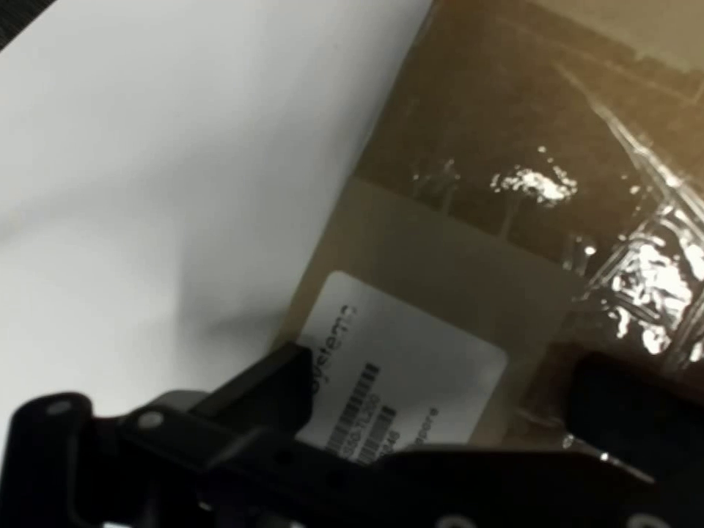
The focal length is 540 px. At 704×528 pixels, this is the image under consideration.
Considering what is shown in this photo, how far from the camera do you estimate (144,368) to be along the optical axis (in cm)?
19.4

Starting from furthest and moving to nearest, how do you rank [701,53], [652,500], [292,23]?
1. [292,23]
2. [701,53]
3. [652,500]

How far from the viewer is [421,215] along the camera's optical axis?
17.3 cm

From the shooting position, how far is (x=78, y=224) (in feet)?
0.629

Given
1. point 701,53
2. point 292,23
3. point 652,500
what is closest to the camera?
point 652,500

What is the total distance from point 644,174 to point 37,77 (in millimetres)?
205

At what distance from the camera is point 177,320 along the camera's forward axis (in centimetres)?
19.3

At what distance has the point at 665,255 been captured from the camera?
0.544 feet

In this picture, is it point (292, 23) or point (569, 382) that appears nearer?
point (569, 382)

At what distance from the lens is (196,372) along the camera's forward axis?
0.635 ft

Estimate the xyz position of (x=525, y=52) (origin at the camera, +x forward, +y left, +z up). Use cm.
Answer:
(16.4, -5.1, 6.3)

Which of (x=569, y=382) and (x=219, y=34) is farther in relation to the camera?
(x=219, y=34)

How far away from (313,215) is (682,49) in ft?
0.398

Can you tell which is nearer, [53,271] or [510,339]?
[510,339]

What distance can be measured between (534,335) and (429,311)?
32 millimetres

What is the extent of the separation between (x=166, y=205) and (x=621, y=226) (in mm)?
150

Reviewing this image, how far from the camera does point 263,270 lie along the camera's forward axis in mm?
192

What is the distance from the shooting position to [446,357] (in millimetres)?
169

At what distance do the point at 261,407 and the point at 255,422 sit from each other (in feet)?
0.042

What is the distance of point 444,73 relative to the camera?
167 millimetres

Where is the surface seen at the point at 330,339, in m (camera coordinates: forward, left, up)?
(0.176, 0.007, -0.025)

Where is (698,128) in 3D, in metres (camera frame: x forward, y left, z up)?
(0.161, -0.099, 0.039)

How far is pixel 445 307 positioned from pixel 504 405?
34mm
